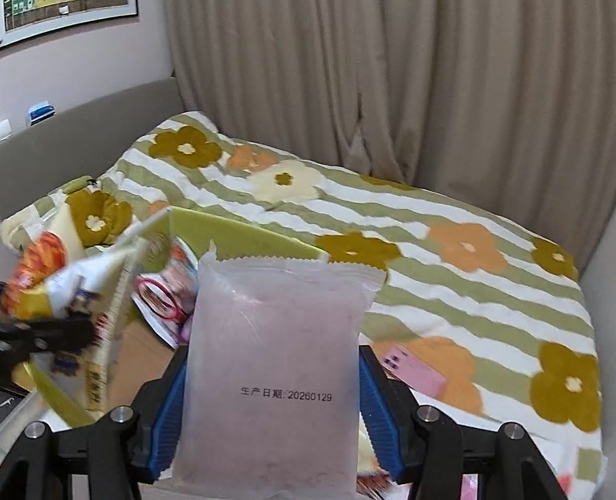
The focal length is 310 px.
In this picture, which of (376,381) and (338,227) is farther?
(338,227)

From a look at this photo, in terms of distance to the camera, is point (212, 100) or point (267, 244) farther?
point (212, 100)

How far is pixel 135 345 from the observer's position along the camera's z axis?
35.2 cm

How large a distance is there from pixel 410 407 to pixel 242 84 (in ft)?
4.86

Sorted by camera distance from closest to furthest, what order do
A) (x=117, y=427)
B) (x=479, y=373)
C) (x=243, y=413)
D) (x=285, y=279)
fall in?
1. (x=117, y=427)
2. (x=243, y=413)
3. (x=285, y=279)
4. (x=479, y=373)

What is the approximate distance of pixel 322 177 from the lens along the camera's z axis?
109.1cm

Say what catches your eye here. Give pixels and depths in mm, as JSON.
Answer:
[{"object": "green-striped floral quilt", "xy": [448, 251], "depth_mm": 833}, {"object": "frosted pale pink packet", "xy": [276, 348], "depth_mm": 98}, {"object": "box", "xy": [231, 230], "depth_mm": 393}]

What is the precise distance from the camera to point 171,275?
352 mm

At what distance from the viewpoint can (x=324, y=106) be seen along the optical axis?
3.910 ft

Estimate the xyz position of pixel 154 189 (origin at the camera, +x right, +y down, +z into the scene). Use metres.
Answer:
(-0.495, -0.207, 0.920)

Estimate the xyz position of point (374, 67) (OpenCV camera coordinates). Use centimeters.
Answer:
(25.3, -65.4, 96.5)

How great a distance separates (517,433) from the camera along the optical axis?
0.06 meters

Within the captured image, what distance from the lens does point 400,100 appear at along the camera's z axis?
104.4 centimetres

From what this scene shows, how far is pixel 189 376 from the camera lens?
0.09 m

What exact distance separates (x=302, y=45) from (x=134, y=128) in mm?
780

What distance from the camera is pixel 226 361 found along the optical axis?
0.313 ft

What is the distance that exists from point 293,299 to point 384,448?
0.06 m

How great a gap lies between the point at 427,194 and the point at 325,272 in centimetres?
103.7
